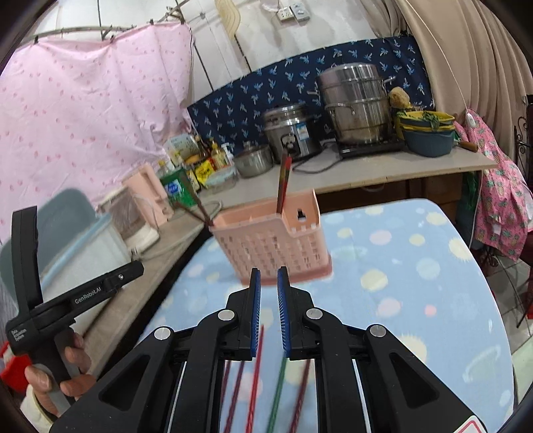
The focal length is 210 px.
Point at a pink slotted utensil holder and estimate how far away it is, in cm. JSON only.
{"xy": [254, 236], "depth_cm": 32.9}
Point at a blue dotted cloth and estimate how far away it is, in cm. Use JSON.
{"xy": [406, 272], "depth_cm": 28.1}
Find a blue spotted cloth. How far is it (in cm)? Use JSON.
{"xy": [228, 115], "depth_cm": 111.0}
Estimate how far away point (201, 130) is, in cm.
120.6
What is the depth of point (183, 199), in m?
0.808
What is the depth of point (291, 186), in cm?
67.9
